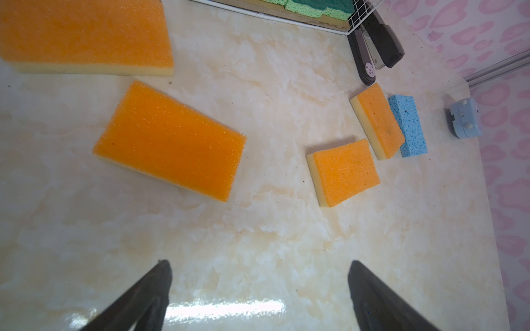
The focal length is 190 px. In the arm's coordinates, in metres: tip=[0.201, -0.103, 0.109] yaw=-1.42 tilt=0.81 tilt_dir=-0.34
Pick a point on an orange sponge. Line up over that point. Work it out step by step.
Orange sponge: pixel (159, 138)
Where the gripper would land: (209, 243)
Error right in the image ≈ -0.053 m
Error up in the image ≈ 0.087 m
Image right, in the arm's axes = (cos(yaw), sin(yaw)) = (cos(-1.42), sin(-1.42)) = (0.150, -0.989)
Image up, in the arm's axes = (-sin(yaw), cos(yaw)) = (0.989, 0.150)
Move = error right × image right + error up × image up = -0.053 × (0.150, -0.989) + 0.087 × (0.989, 0.150) = (0.078, 0.065) m
Goal = tip + move = (0.201, -0.103) + (0.078, 0.065) = (0.279, -0.038) m
Length of the move = √(0.078² + 0.065²) = 0.102 m
Lined up before the move (within 0.02 m)? 0.102 ≥ 0.02, so no
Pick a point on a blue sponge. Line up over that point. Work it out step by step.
Blue sponge: pixel (402, 102)
Where the gripper would land: (209, 243)
Error right in the image ≈ 0.374 m
Error up in the image ≈ 0.228 m
Image right, in the arm's axes = (cos(yaw), sin(yaw)) = (cos(-1.42), sin(-1.42)) = (0.150, -0.989)
Image up, in the arm's axes = (-sin(yaw), cos(yaw)) = (0.989, 0.150)
Move = error right × image right + error up × image up = 0.374 × (0.150, -0.989) + 0.228 × (0.989, 0.150) = (0.282, -0.336) m
Goal = tip + move = (0.201, -0.103) + (0.282, -0.336) = (0.483, -0.439) m
Length of the move = √(0.282² + (-0.336)²) = 0.439 m
Lined up before the move (within 0.02 m)? 0.439 ≥ 0.02, so no
